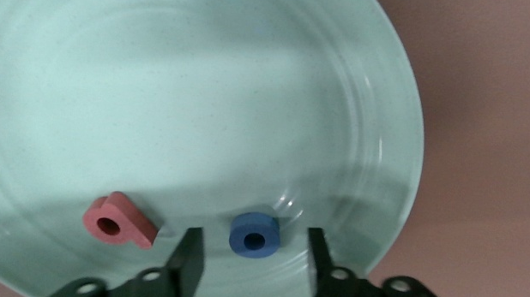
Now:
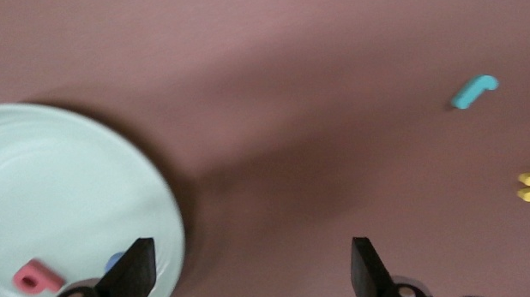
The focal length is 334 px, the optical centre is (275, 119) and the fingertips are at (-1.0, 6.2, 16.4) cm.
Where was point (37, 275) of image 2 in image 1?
[118, 219]
